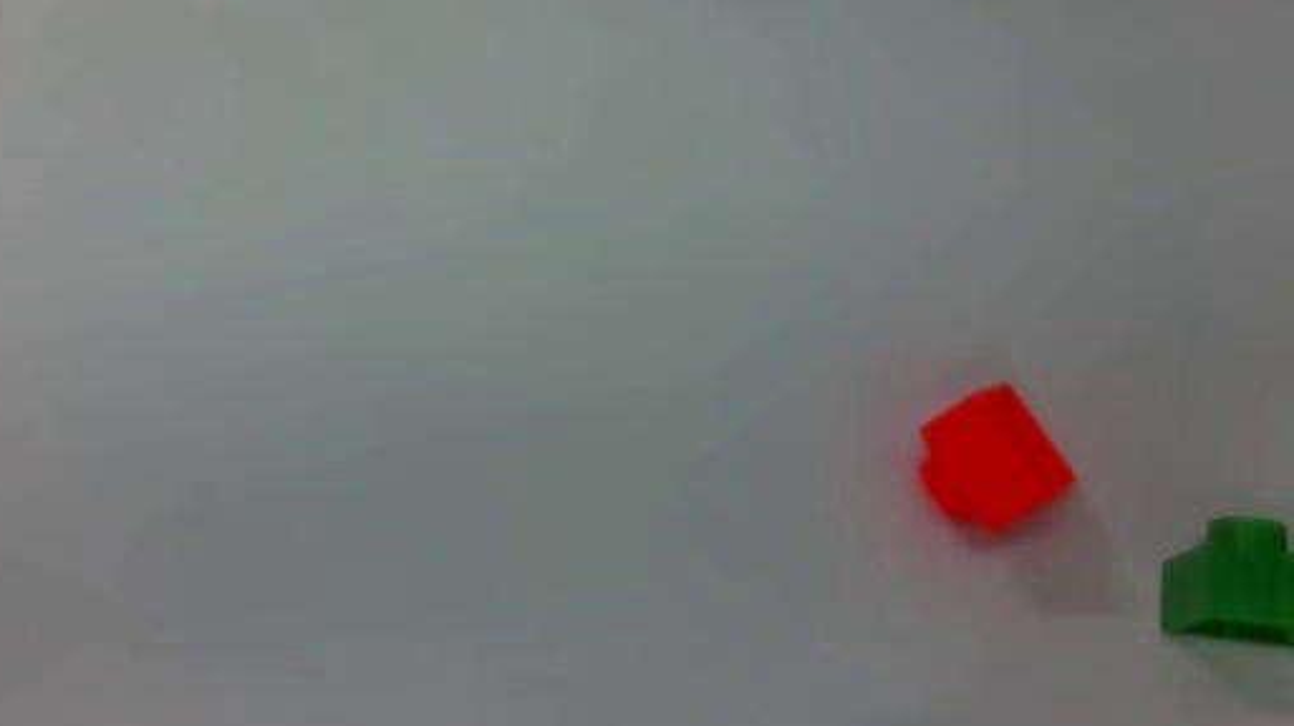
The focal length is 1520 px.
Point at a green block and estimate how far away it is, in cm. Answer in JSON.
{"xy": [1232, 578], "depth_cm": 19.1}
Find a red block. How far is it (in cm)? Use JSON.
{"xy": [992, 455], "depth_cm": 19.7}
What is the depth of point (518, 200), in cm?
22.3
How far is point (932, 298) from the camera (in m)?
0.216
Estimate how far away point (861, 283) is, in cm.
21.7
